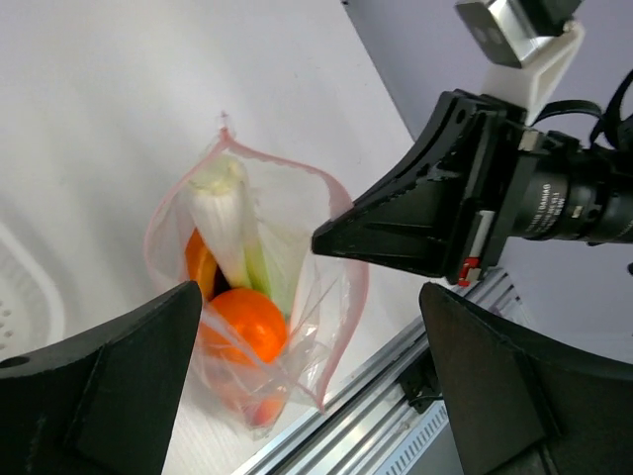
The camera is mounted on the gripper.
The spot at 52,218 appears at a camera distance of 16.6in.
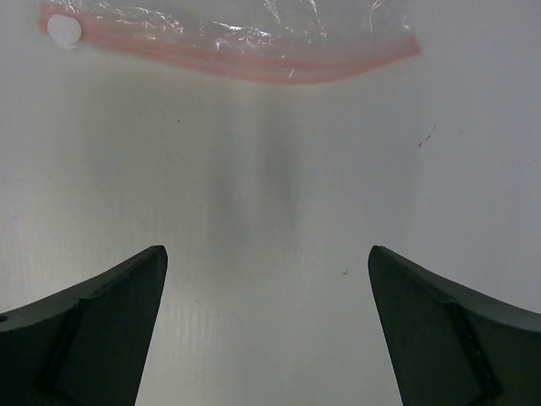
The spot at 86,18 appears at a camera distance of 8.7in.
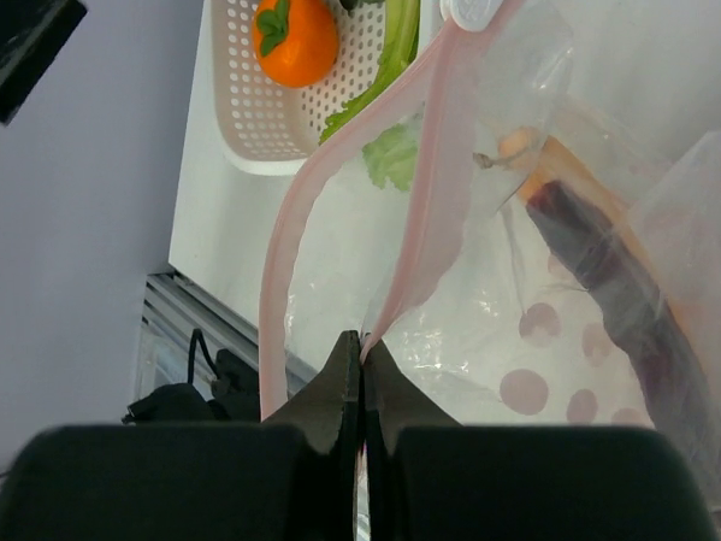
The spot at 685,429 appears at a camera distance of 10.9in.
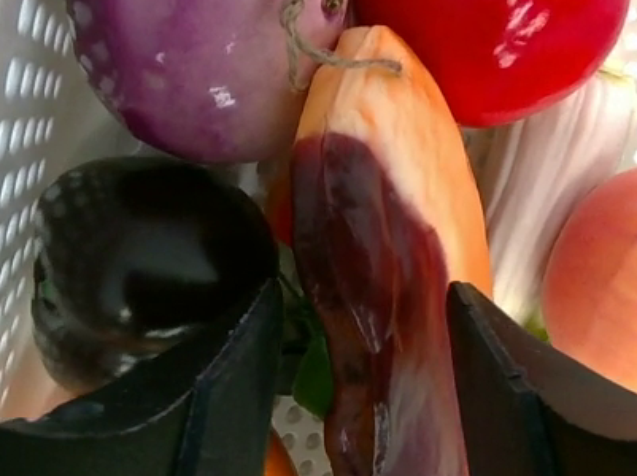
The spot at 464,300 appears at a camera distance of 5.1in.
